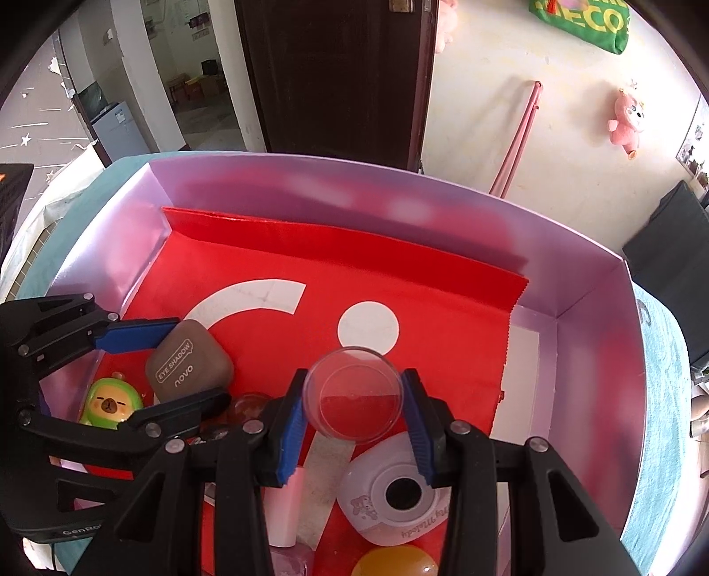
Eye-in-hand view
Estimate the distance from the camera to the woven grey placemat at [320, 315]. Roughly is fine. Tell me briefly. I don't see a woven grey placemat.
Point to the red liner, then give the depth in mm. [399, 275], 148 millimetres
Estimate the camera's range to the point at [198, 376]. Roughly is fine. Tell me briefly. Roughly 116 millimetres.
